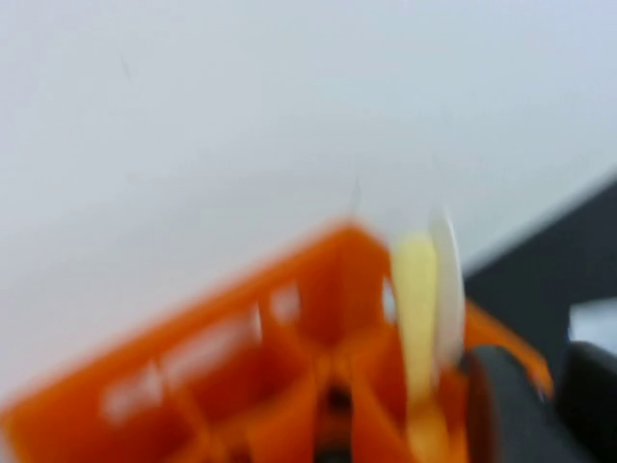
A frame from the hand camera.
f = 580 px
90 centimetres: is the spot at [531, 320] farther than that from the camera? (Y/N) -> N
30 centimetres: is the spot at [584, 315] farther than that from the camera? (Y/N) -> Y
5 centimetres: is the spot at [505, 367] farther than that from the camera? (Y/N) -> Y
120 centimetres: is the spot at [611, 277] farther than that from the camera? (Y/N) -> N
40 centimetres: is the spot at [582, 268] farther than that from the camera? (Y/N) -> Y
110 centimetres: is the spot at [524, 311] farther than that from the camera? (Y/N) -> N
